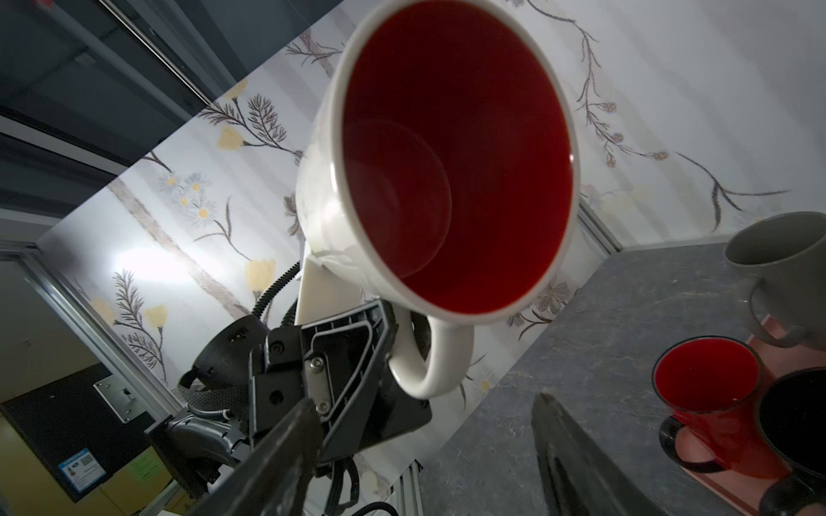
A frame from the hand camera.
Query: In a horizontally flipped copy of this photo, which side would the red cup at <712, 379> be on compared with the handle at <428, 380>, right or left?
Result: left
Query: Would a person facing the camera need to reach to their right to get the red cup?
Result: no
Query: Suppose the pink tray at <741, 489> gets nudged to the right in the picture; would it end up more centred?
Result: no
